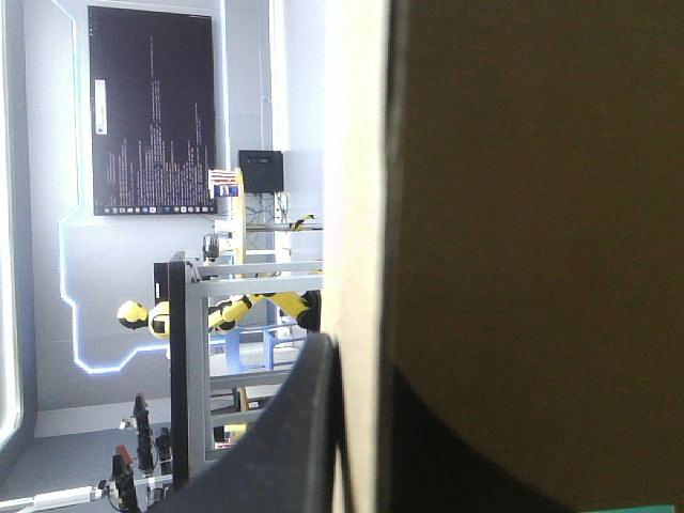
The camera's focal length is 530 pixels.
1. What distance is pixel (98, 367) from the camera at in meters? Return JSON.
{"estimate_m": 4.15}
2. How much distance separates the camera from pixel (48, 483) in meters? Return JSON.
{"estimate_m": 3.60}
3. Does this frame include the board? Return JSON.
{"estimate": true}
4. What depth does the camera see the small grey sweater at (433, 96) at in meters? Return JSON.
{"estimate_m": null}
